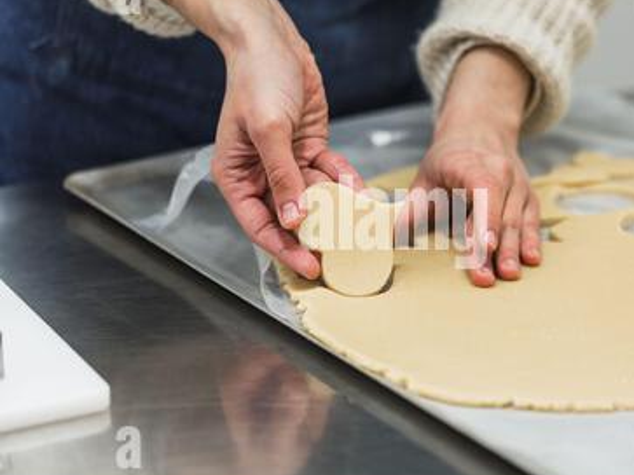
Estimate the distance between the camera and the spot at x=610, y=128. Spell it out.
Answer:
five feet
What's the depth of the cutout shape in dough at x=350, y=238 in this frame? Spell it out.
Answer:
four feet
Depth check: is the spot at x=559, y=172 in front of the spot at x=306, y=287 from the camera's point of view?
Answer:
no
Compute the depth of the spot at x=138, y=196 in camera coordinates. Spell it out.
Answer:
five feet
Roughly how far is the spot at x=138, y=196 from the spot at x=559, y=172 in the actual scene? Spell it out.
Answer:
one foot
